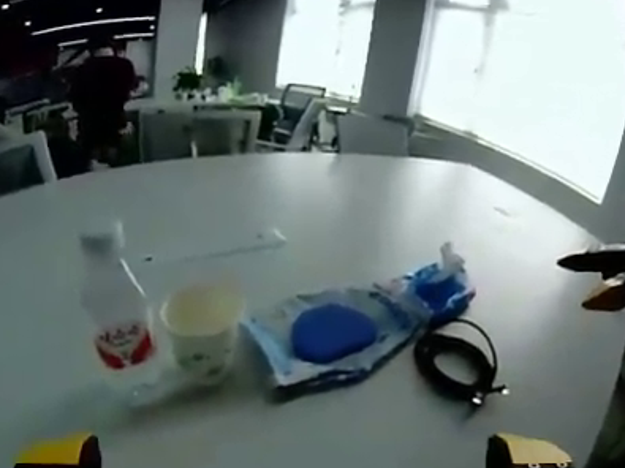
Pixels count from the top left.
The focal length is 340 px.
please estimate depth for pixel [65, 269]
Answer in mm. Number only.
426
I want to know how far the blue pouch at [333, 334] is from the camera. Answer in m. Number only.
0.348
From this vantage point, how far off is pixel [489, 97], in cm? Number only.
220.4
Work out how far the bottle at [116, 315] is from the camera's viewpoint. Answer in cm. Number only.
21.1
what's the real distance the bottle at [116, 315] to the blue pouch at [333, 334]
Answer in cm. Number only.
22.2
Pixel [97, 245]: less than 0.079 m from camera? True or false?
False.
